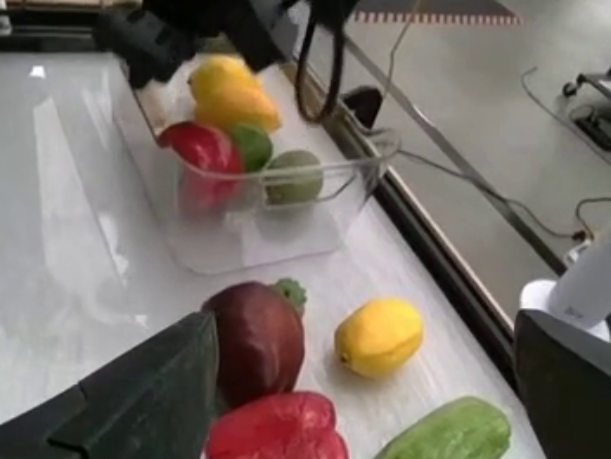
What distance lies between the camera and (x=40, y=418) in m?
0.065

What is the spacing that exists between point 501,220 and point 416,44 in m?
1.539

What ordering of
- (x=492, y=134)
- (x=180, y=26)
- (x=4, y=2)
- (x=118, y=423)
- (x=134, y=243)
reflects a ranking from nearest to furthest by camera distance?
(x=118, y=423) < (x=180, y=26) < (x=134, y=243) < (x=4, y=2) < (x=492, y=134)

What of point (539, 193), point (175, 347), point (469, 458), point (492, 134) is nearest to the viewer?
point (175, 347)

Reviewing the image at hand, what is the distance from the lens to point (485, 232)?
2126 millimetres

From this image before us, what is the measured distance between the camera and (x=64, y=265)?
412 millimetres

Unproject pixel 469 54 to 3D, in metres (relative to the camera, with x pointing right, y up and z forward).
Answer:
(1.001, 1.061, 3.395)

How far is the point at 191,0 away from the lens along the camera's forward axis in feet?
1.239

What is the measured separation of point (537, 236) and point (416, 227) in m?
1.857

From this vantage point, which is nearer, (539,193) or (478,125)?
(539,193)

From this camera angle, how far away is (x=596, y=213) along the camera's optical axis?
240.9cm

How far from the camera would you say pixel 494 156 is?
100.91 inches

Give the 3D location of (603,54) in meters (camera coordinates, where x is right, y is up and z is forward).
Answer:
(2.101, 1.232, 3.909)

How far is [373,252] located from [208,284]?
15.4 cm

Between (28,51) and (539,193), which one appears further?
(539,193)

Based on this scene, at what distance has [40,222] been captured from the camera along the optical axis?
1.436 feet

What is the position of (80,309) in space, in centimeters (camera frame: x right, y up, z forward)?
(-15.6, -5.5, 38.7)

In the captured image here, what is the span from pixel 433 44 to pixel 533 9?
1489 millimetres

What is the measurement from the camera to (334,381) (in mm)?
392

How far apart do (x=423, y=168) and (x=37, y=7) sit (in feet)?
6.168

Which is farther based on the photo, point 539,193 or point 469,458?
point 539,193

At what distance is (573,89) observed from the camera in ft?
10.671

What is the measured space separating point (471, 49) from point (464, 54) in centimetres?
11.2
